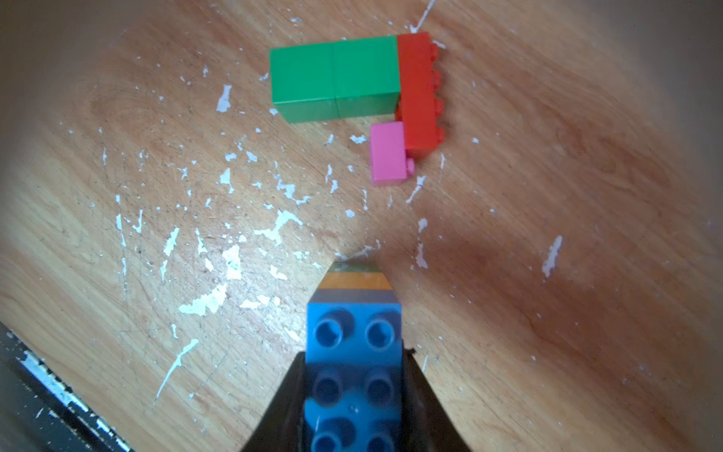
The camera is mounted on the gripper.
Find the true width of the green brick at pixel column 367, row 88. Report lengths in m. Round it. 0.04
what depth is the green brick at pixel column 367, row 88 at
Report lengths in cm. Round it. 15
